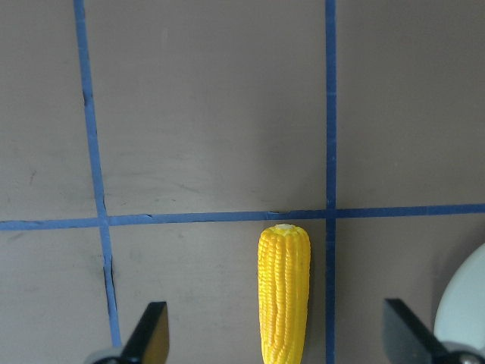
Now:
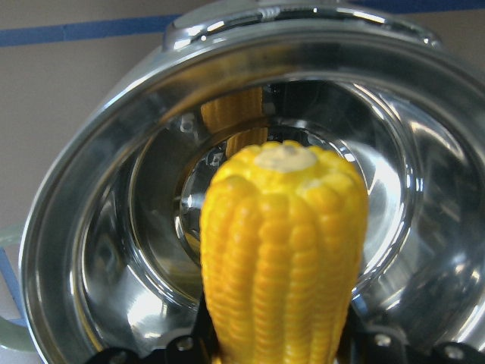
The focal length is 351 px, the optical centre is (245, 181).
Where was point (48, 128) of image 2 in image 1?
[396, 267]
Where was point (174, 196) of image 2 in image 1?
out of view
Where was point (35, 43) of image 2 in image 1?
[406, 216]
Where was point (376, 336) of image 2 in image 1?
moved
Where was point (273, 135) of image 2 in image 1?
out of view
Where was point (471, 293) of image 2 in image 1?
out of view
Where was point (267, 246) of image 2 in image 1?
moved
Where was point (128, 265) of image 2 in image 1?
out of view
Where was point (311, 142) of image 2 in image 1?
out of view
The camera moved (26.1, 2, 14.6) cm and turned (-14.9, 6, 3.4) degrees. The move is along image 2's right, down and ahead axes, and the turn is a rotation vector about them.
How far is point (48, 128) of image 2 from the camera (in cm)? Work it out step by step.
Same point in image 1: (396, 267)
Lens distortion: small
Without the rotation = (396, 267) rotated by (14.9, -6, -3.4) degrees = (353, 165)
Disparity in x = 353 - 48 = 305 px
Pixels from centre = 353 - 245 = 108 px
Depth = (focal length * move right - pixels from centre * move ahead) / disparity = (351 * 26.1 - 108 * 14.6) / 305 = (9161.1 - 1576.8) / 305 = 7584.3 / 305 = 24.9 cm
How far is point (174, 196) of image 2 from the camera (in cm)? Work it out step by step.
Same point in image 1: out of view, so can't triangulate
Depth ≈ 22.9 cm
